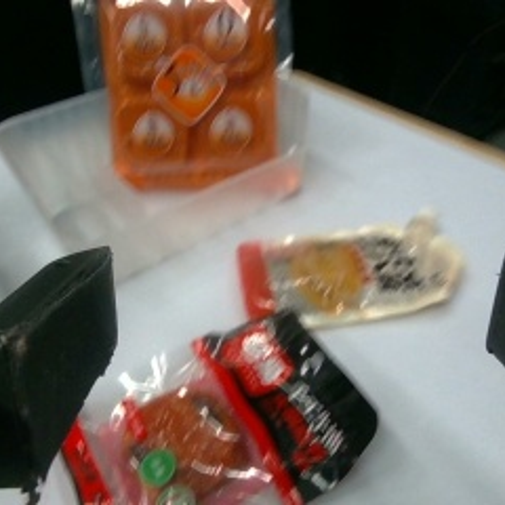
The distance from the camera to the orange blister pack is 381mm.
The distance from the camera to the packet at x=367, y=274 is 321mm.
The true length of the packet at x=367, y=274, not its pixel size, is 161mm.
